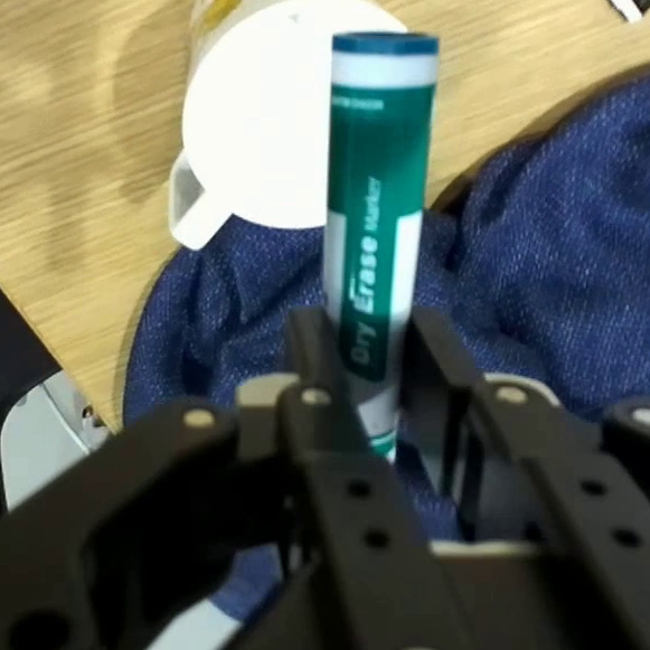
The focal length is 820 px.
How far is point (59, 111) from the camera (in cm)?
37.3
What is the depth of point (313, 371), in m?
0.137
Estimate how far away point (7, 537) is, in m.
0.095
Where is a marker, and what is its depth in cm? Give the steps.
Location: (378, 236)
Opposite edges: (325, 240), (419, 246)
Size in the image = √((419 - 325)² + (246 - 240)²) = 94 px
Real size ≈ 1.7 cm
Depth = focal length × real size / size in the image = 820 × 1.7 / 94 = 14.8 cm
